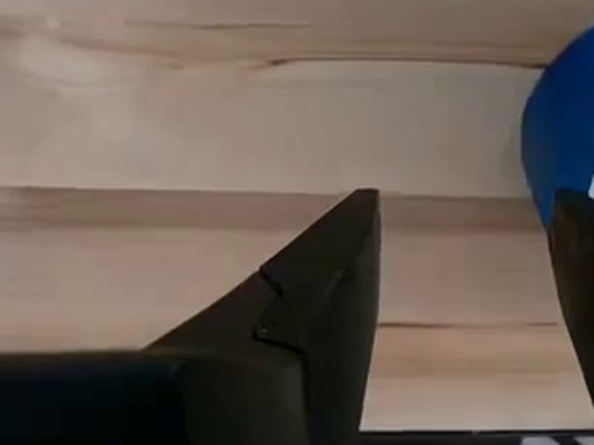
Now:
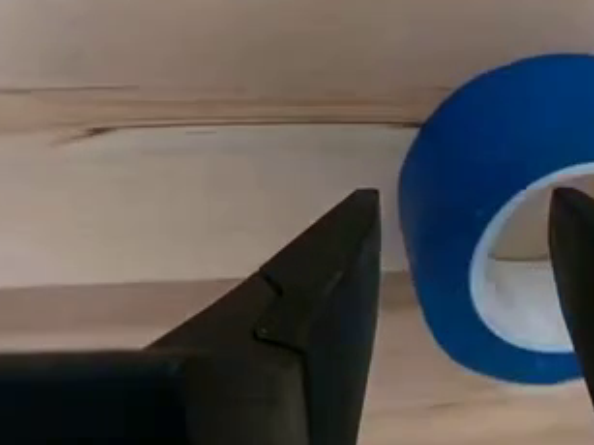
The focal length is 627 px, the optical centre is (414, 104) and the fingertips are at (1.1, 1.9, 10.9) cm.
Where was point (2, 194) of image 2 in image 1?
[201, 112]
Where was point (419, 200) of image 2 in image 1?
[541, 132]
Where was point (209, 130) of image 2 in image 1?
[368, 64]
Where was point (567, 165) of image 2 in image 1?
out of view
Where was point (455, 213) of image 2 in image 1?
[575, 144]
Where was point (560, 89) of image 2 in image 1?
out of view
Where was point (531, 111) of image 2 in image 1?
out of view
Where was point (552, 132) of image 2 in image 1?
out of view
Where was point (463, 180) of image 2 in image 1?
[587, 112]
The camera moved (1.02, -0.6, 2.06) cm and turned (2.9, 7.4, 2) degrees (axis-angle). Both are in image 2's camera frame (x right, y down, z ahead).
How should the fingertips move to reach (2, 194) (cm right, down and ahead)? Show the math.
In image 1: (201, 112)
Lens distortion: small
With the camera's turn undone = (201, 112) rotated by (-2.9, -7.4, -2) degrees = (106, 154)
Parallax in x = 106 - 2 = 104 px
Pixels from centre = 106 - 414 = -308 px
Depth = (focal length * move right - pixels from centre * move ahead) / parallax = (627 * 1.02 - (-308) * 2.06) / 104 = (639.54 - (-634.48)) / 104 = 1274.02 / 104 = 12.3 cm
Right of the camera = (x - centre x) * depth / focal length = (2 - 414) * 12.3 / 627 = -8.1 cm
Down from the camera = (y - centre y) * depth / focal length = (194 - 104) * 12.3 / 627 = 1.8 cm
Offset = (right, down, depth) - fingertips = (-8.1, 1.8, 12.3) - (1.1, 1.9, 10.9) = (-9.2, -0.1, 1.4) cm
Between the fingers? no
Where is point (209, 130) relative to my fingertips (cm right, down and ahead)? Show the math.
In image 1: (368, 64)
Lens distortion: small
With the camera's turn undone = (368, 64) rotated by (-2.9, -7.4, -2) degrees = (285, 98)
Parallax in x = 285 - 209 = 76 px
Pixels from centre = 285 - 414 = -129 px
Depth = (focal length * move right - pixels from centre * move ahead) / parallax = (627 * 1.02 - (-129) * 2.06) / 76 = (639.54 - (-265.74)) / 76 = 905.28 / 76 = 11.9 cm
Right of the camera = (x - centre x) * depth / focal length = (209 - 414) * 11.9 / 627 = -3.9 cm
Down from the camera = (y - centre y) * depth / focal length = (130 - 104) * 11.9 / 627 = 0.5 cm
Offset = (right, down, depth) - fingertips = (-3.9, 0.5, 11.9) - (1.1, 1.9, 10.9) = (-5.0, -1.4, 1.0) cm
Between the fingers? maybe
